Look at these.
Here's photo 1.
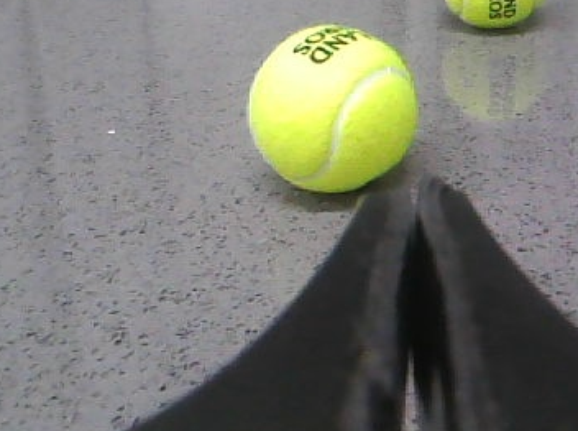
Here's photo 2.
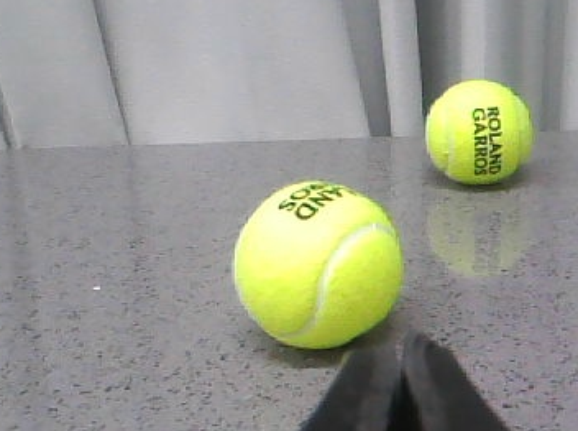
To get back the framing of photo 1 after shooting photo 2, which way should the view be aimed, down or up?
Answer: Down.
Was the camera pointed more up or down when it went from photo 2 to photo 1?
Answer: Down.
